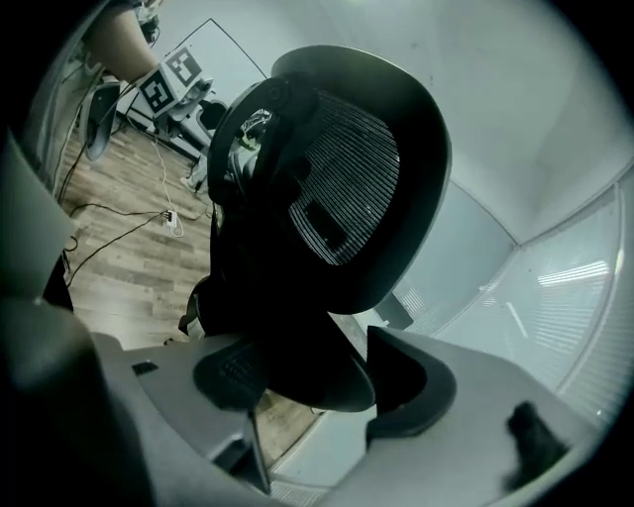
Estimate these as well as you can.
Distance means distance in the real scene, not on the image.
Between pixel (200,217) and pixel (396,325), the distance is 241.9cm.
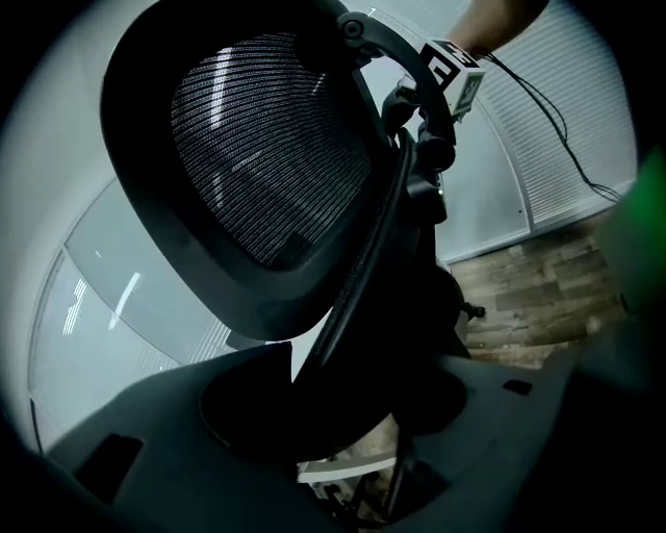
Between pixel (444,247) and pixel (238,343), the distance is 145.9cm.
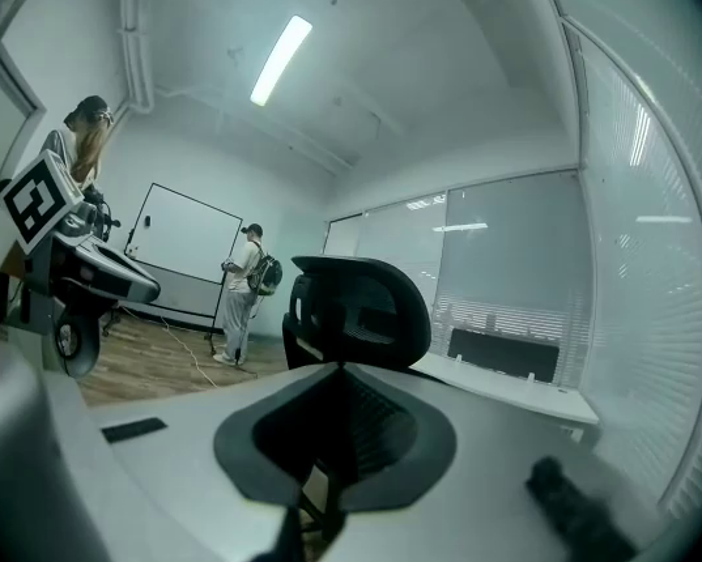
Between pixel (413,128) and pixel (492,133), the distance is 129.2cm.
